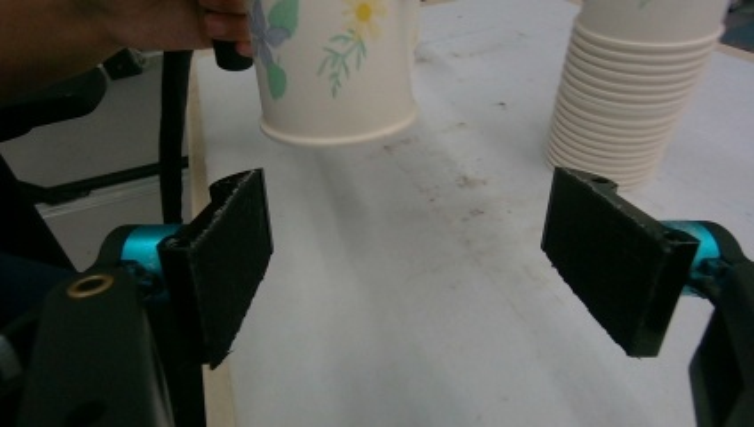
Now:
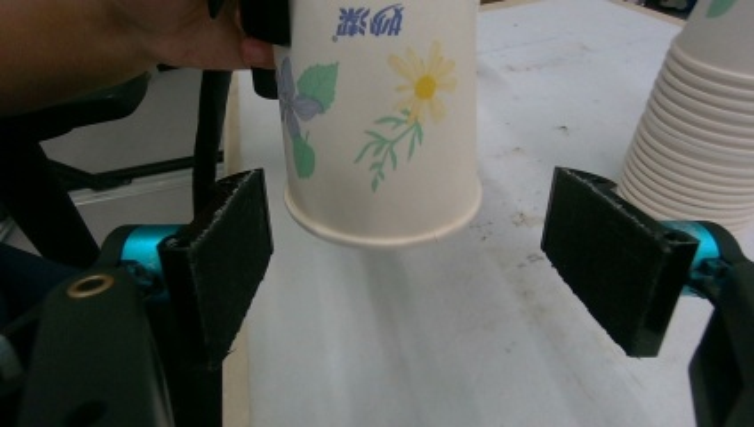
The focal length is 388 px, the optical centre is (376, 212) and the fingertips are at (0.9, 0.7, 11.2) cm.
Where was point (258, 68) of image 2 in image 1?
[221, 41]
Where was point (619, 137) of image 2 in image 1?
[548, 109]
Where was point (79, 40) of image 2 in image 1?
[41, 29]
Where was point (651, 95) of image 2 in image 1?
[564, 67]
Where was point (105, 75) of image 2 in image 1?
[70, 62]
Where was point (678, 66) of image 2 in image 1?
[582, 40]
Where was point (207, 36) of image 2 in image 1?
[169, 17]
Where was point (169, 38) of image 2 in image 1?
[133, 20]
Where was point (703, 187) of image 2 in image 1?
[608, 140]
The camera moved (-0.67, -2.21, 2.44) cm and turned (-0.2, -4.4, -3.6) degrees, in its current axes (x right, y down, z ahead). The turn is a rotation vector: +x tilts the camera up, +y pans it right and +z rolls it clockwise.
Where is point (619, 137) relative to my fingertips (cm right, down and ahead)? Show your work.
In image 1: (548, 109)
Lens distortion: small
Without the rotation = (548, 109) rotated by (0.2, 4.4, 3.6) degrees = (592, 116)
Shift in x = 592 - 619 = -27 px
Pixels from centre = 592 - 376 = 216 px
Depth = (focal length * move right - pixels from centre * move ahead) / shift = (388 * (-0.67) - 216 * 2.44) / (-27) = (-259.96 - 527.04) / (-27) = -787 / (-27) = 29.1 cm
Right of the camera ≈ 18.4 cm
Down from the camera ≈ -5.7 cm
From the fingertips = (right, down, depth) - fingertips = (18.4, -5.7, 29.1) - (0.9, 0.7, 11.2) = (17.5, -6.4, 17.9) cm
If I closed now, would that point be between the fingertips? no
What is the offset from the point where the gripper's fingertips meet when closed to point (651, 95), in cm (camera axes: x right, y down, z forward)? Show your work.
In image 1: (564, 67)
Lens distortion: small
Without the rotation = (564, 67) rotated by (0.2, 4.4, 3.6) degrees = (612, 73)
Shift in x = 612 - 651 = -39 px
Pixels from centre = 612 - 376 = 236 px
Depth = (focal length * move right - pixels from centre * move ahead) / shift = (388 * (-0.67) - 236 * 2.44) / (-39) = (-259.96 - 575.84) / (-39) = -835.8 / (-39) = 21.4 cm
Right of the camera ≈ 15.4 cm
Down from the camera ≈ -6.6 cm
From the fingertips = (right, down, depth) - fingertips = (15.4, -6.6, 21.4) - (0.9, 0.7, 11.2) = (14.5, -7.3, 10.2) cm
If I closed now, would that point be between the fingertips? no
